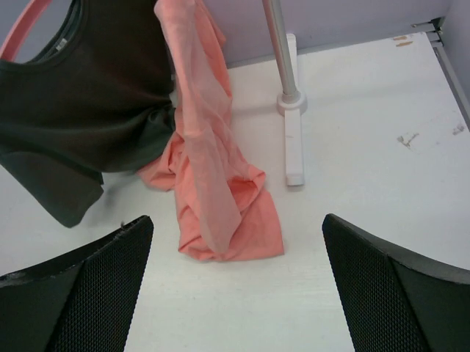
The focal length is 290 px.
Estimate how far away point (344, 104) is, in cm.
55.2
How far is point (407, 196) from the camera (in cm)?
44.6
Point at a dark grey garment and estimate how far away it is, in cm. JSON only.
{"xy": [87, 110], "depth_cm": 49.0}
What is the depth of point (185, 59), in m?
0.287
